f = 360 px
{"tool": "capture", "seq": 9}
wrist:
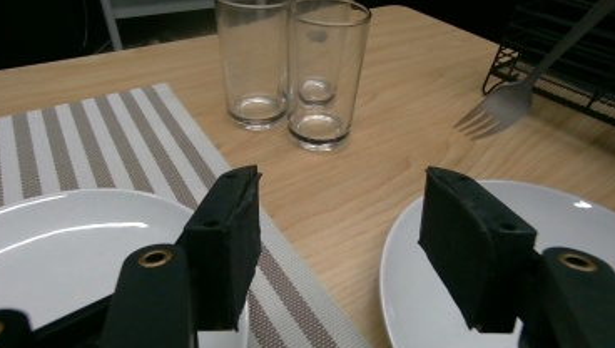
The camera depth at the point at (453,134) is 0.350 metres.
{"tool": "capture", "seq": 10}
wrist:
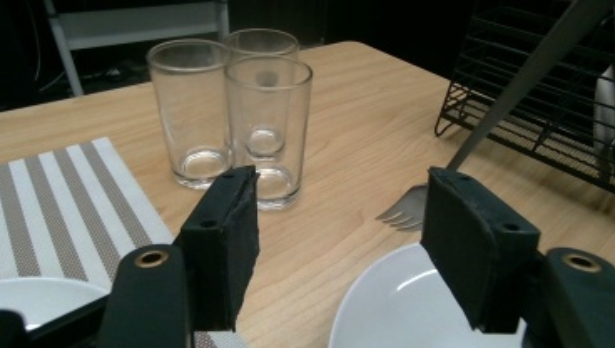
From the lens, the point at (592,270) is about 0.062 metres away.
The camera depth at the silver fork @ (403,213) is 0.309 metres.
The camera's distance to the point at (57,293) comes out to 0.209 metres.
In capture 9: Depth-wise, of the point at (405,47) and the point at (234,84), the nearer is the point at (234,84).
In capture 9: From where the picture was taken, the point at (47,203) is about 0.228 metres away.
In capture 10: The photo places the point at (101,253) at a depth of 0.254 metres.
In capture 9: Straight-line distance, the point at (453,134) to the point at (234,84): 0.210 metres.
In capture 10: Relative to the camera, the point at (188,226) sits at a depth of 0.071 metres.
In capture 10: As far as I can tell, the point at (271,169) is 0.275 metres from the camera.
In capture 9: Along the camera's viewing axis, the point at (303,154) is 0.311 metres out.
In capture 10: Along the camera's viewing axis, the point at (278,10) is 2.254 metres out.
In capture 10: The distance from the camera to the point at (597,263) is 0.064 metres.
